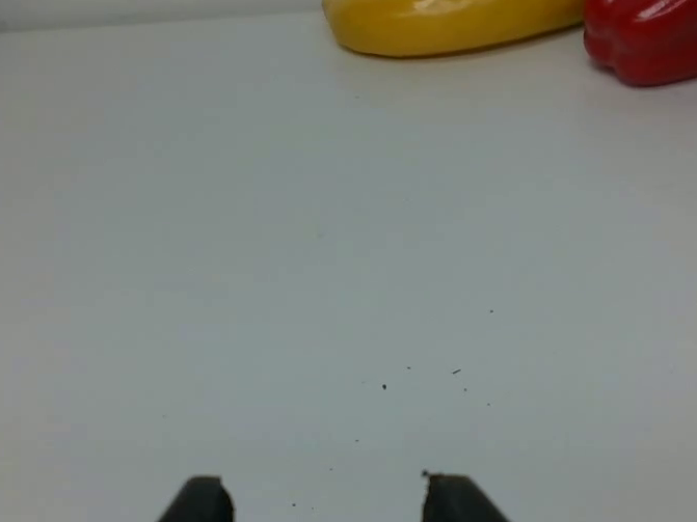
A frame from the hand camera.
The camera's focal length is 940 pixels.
1. How much distance separates the camera from point (x=57, y=308), in cm? Number only.
36.3
2. how far away is point (x=623, y=44) from the camera in this shot
In cm, please. Number only.
43.8
3. Say which is nearer to the lens: point (x=640, y=93) or point (x=432, y=259).
point (x=432, y=259)
